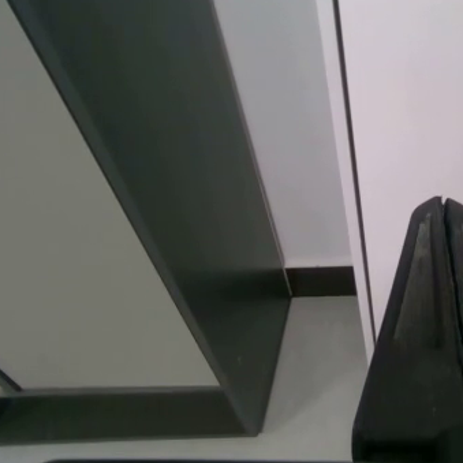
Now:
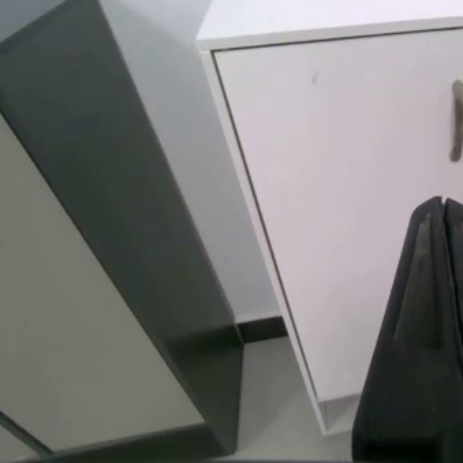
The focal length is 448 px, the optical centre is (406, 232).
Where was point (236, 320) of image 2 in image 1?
[287, 264]
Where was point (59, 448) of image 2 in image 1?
[29, 387]
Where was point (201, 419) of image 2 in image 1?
[214, 382]
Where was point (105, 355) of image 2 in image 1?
[77, 258]
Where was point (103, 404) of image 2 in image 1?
[80, 336]
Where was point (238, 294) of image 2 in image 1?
[293, 231]
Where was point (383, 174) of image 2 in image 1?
out of view
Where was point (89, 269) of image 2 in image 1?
[34, 85]
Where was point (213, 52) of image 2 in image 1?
out of view
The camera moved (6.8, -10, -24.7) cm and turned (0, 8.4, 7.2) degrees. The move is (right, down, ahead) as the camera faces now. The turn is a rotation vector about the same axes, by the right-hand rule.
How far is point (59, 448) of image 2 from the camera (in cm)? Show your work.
In image 1: (29, 387)
Lens distortion: small
With the camera's turn undone = (29, 387) rotated by (0, -8.4, -7.2) degrees = (-72, 468)
Shift in x = -72 - 59 = -131 px
Pixels from centre = -72 - 406 = -478 px
Depth = (focal length * move right - pixels from centre * move ahead) / shift = (448 * 6.8 - (-478) * (-24.7)) / (-131) = (3046.4 - 11806.6) / (-131) = -8760.2 / (-131) = 66.9 cm
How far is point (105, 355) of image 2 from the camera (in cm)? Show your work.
In image 1: (77, 258)
Lens distortion: small
With the camera's turn undone = (77, 258) rotated by (0, -8.4, -7.2) degrees = (-30, 312)
Shift in x = -30 - 105 = -135 px
Pixels from centre = -30 - 406 = -436 px
Depth = (focal length * move right - pixels from centre * move ahead) / shift = (448 * 6.8 - (-436) * (-24.7)) / (-135) = (3046.4 - 10769.2) / (-135) = -7722.8 / (-135) = 57.2 cm
